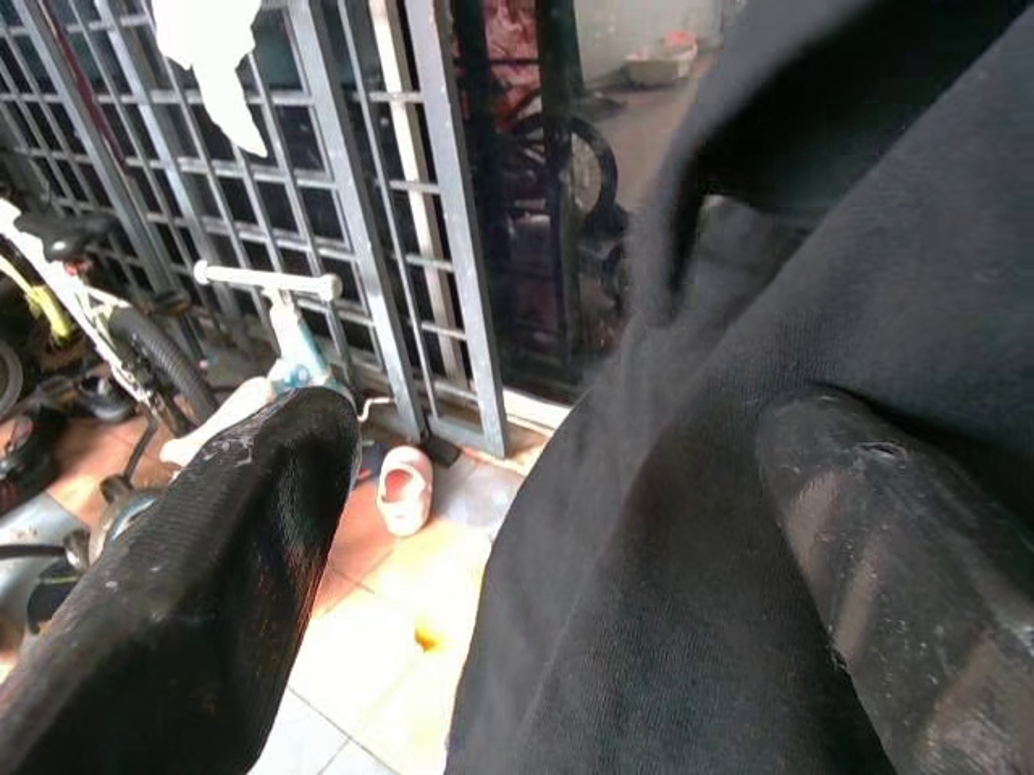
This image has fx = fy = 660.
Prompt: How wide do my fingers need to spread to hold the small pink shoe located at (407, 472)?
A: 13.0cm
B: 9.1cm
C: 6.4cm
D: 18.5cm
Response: B

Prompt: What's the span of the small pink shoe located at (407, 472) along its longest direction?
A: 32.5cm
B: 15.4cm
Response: B

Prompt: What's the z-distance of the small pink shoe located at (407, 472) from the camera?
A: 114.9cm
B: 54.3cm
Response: A

